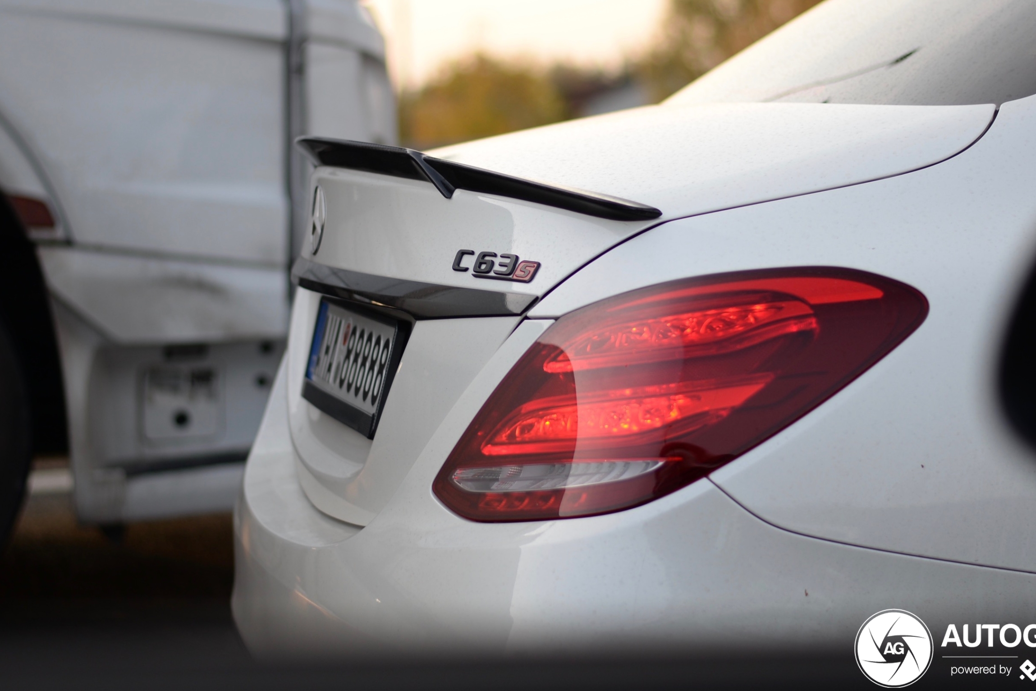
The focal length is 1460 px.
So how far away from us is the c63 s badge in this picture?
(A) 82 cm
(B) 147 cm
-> B
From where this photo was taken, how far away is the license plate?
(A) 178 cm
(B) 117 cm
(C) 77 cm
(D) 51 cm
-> A
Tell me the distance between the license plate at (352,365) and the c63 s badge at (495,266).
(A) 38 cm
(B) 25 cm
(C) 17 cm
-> A
